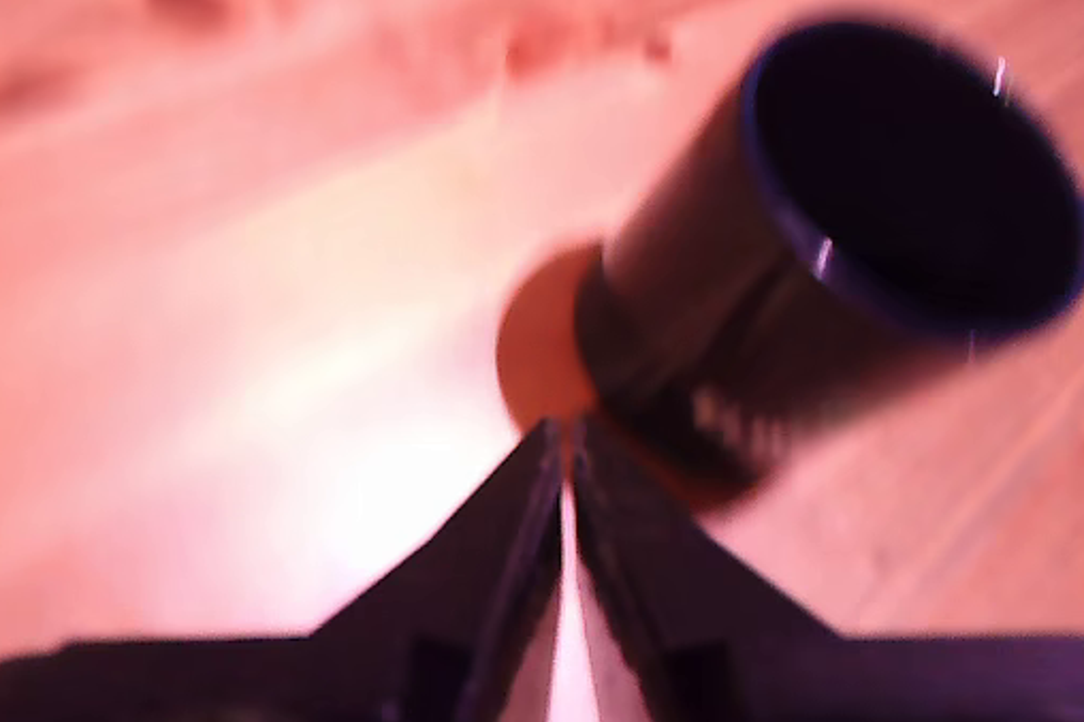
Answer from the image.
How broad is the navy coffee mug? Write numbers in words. Seven centimetres
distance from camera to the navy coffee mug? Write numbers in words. Twenty-five centimetres
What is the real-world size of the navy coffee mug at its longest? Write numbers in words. Twelve centimetres
